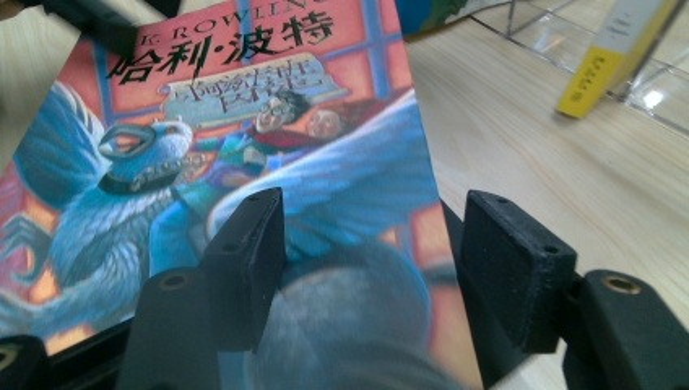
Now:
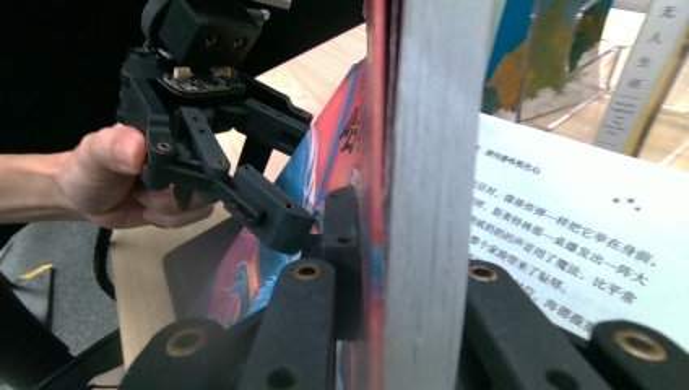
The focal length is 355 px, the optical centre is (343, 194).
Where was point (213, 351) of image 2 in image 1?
on the gripper
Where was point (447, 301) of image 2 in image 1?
moved
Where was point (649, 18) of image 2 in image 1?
out of view
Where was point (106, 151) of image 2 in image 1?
out of view
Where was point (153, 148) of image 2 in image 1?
out of view
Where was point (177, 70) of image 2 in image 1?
out of view
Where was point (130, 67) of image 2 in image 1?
out of view
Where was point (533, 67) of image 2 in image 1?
out of view
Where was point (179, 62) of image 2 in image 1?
out of view
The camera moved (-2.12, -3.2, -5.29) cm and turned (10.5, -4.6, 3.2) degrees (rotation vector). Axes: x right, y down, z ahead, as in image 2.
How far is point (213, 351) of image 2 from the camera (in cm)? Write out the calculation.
In image 1: it moves with the camera, so can't triangulate
Depth by eye ≈ 5.5 cm
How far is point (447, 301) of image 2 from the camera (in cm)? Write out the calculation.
In image 1: it moved, so can't triangulate
Depth by eye ≈ 5.4 cm
